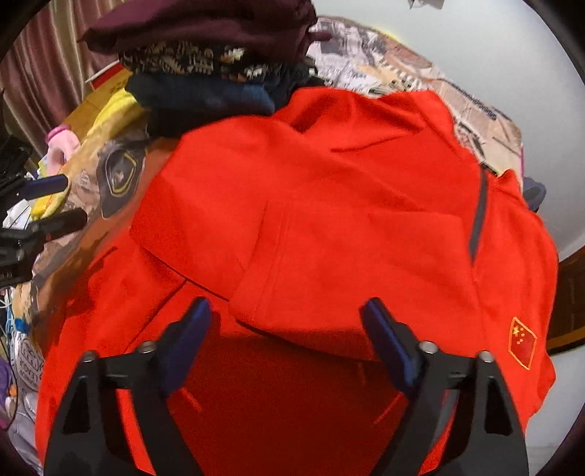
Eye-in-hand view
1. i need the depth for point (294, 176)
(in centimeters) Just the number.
18.4
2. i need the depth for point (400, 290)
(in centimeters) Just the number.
12.4
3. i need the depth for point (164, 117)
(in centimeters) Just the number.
26.6
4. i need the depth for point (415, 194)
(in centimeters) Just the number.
17.4
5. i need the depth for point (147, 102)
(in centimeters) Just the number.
23.4
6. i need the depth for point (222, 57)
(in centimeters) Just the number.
15.9
